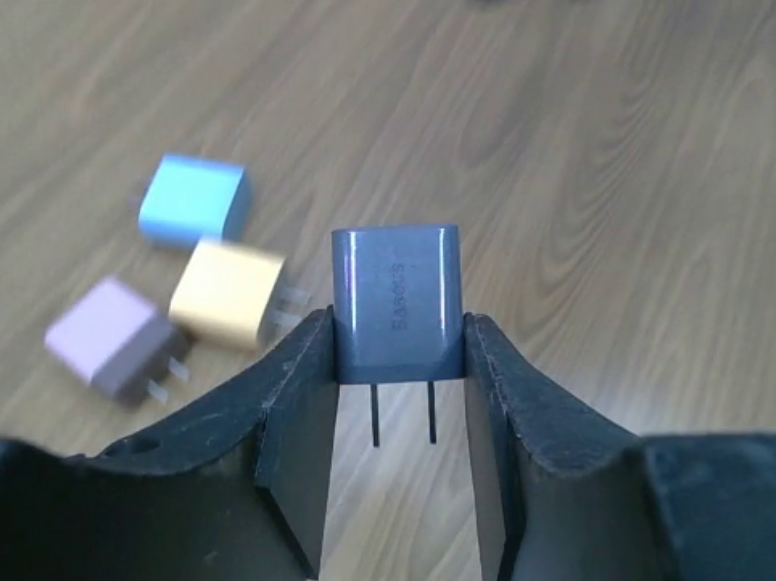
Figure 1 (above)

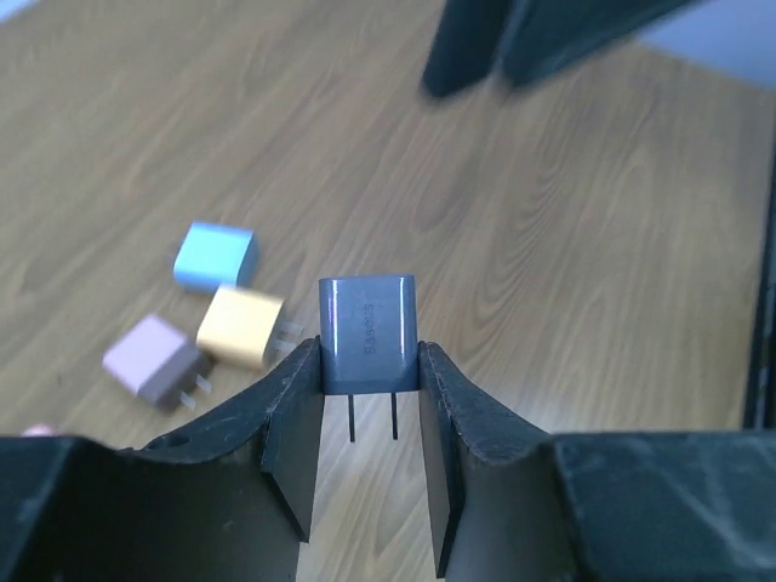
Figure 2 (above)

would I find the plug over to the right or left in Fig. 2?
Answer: left
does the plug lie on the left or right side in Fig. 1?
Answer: left
